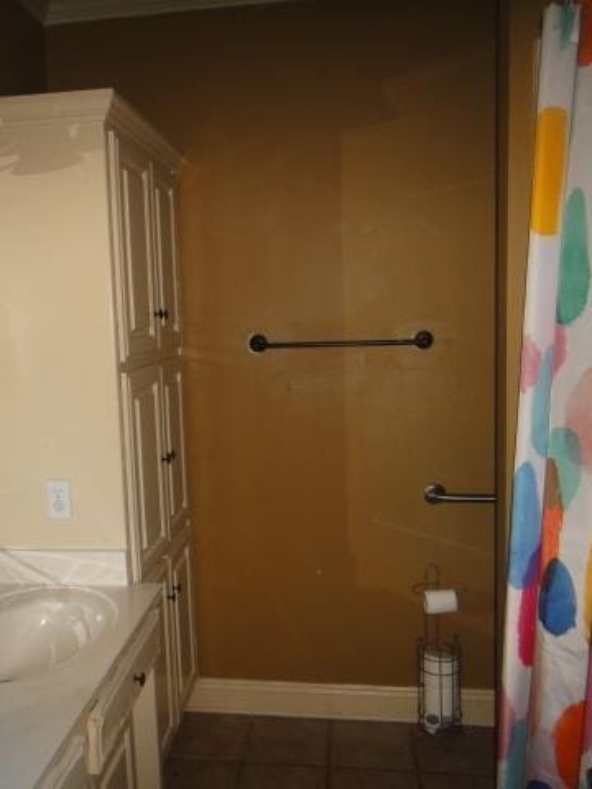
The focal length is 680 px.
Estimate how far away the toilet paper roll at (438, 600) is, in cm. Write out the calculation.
Opposite edges: (422, 602), (458, 602)
Physical size ≈ 12.2 cm
Size in pixels = 458 - 422 = 36 px
Distance = focal length · physical size / size in pixels = 680 · 12.2 / 36 = 230.4 cm
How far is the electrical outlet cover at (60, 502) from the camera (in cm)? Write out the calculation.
Opposite edges: (57, 480), (59, 519)
Physical size ≈ 11.2 cm
Size in pixels = √((59 - 57)² + (519 - 480)²) = 39 px
Distance = focal length · physical size / size in pixels = 680 · 11.2 / 39 = 195.3 cm
